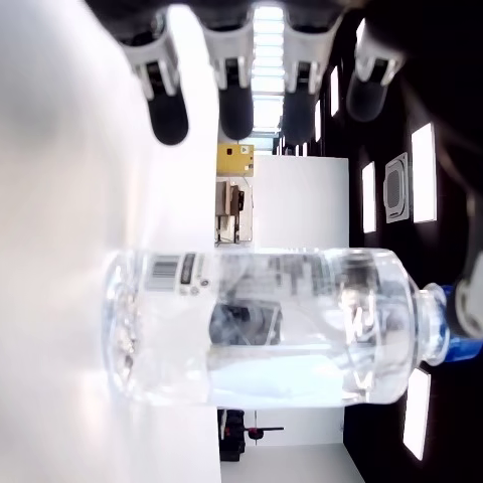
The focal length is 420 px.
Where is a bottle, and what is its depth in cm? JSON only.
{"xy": [227, 327], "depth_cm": 13.8}
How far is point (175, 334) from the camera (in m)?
0.14
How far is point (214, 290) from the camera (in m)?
0.14
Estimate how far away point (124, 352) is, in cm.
13.3
